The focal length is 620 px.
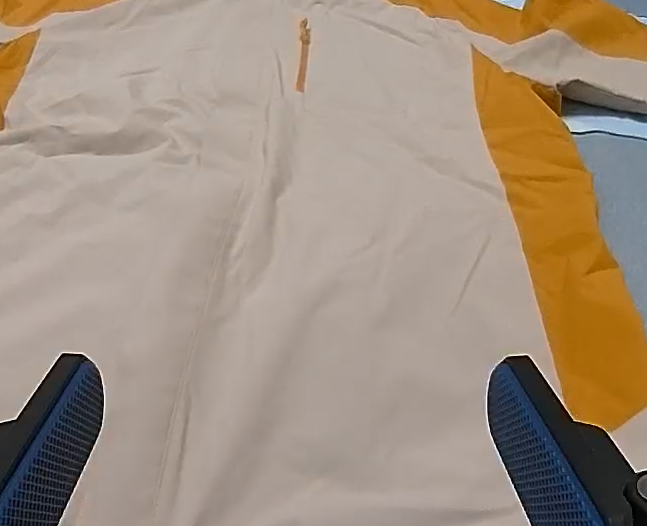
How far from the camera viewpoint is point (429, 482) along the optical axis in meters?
0.284

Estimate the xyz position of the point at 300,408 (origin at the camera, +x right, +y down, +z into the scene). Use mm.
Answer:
(-11, 75, 312)

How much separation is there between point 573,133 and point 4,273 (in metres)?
0.476

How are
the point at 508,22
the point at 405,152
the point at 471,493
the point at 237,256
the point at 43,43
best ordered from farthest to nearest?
the point at 508,22, the point at 43,43, the point at 405,152, the point at 237,256, the point at 471,493

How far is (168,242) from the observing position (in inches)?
15.42

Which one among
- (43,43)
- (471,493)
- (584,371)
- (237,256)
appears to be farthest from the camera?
(43,43)

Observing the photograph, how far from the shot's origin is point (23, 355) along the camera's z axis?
0.322 meters

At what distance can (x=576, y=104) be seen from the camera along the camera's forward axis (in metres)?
0.552

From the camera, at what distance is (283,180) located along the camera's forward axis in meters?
0.440

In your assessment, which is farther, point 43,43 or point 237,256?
point 43,43

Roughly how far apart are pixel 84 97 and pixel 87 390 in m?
0.466

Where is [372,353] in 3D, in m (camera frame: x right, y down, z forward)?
(0.027, 0.050, 0.338)

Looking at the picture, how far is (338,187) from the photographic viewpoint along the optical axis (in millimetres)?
439

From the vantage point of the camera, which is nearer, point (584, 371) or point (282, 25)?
point (584, 371)

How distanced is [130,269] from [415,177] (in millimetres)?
214

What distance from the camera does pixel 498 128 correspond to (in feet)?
1.632

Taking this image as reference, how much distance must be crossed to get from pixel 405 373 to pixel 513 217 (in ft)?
0.511

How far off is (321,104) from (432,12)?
0.250m

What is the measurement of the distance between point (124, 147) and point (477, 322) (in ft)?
0.972

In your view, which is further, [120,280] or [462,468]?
[120,280]

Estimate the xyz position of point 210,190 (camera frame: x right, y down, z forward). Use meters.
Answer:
(-0.080, -0.051, 0.431)

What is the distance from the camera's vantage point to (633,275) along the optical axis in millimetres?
398

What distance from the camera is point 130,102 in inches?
19.77
